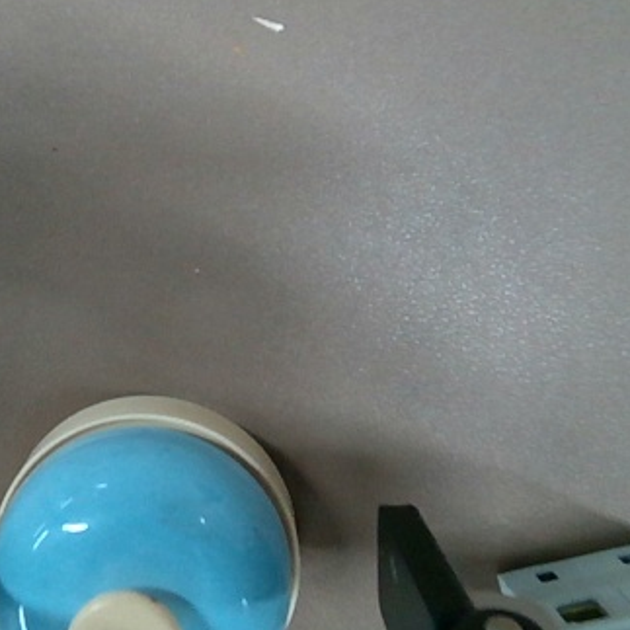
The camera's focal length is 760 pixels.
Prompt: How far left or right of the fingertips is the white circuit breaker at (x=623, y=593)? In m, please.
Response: 0.090 m right

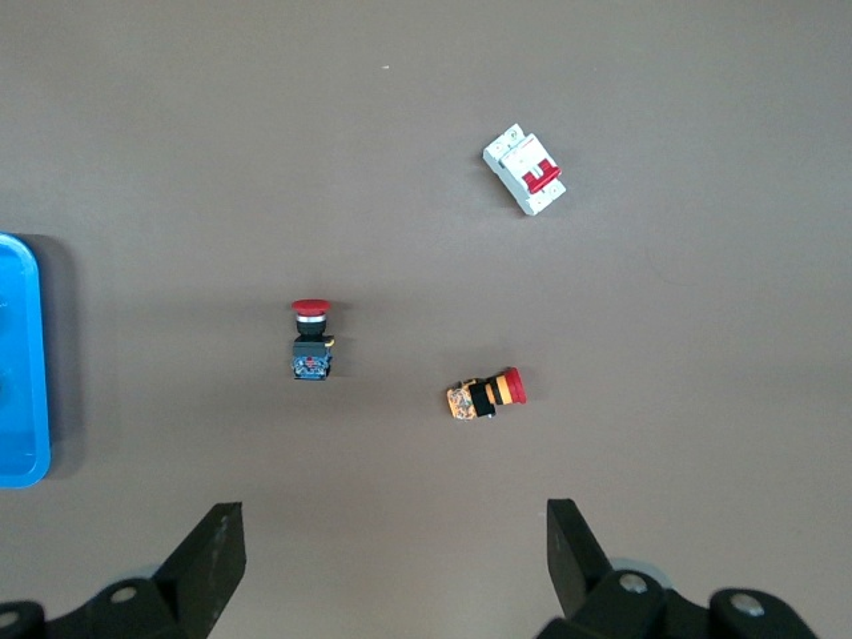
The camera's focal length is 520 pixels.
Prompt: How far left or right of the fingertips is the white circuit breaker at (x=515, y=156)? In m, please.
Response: 0.089 m right

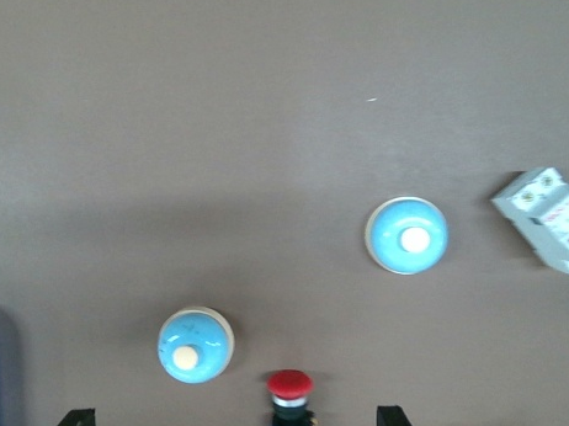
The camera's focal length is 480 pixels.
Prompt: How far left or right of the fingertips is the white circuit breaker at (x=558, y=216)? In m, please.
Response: 0.212 m right

